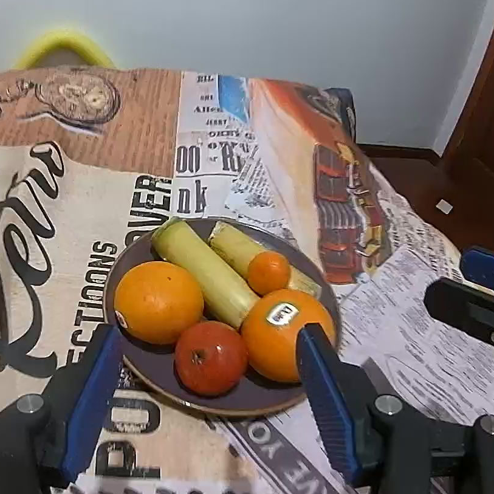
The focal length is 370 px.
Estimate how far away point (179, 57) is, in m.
1.247
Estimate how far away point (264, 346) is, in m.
0.233
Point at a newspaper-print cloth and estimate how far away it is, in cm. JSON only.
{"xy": [50, 155], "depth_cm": 37.4}
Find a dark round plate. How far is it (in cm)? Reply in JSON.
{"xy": [256, 397], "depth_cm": 24.0}
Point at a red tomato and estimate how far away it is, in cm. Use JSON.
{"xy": [211, 353], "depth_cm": 22.3}
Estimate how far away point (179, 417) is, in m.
0.230
